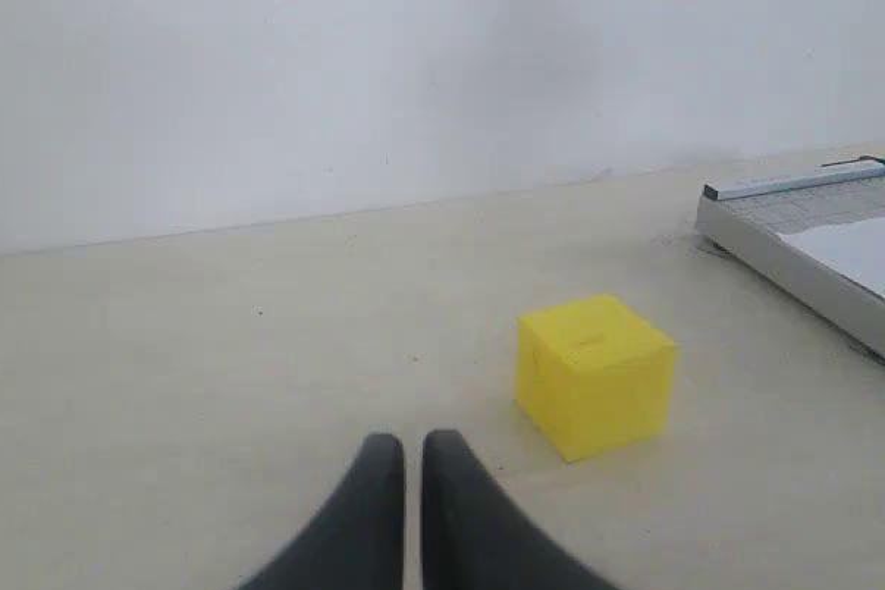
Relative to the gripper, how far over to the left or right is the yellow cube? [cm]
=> 10.1 cm right
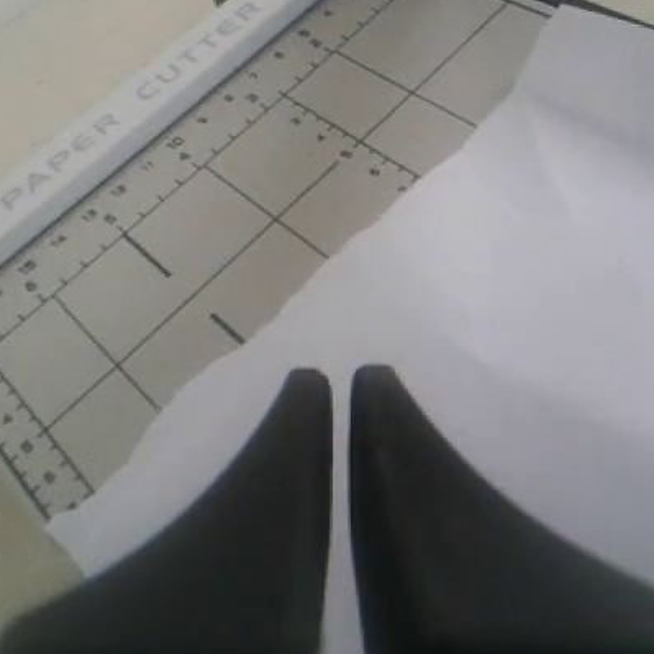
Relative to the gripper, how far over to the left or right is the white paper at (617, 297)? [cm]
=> 5.9 cm right
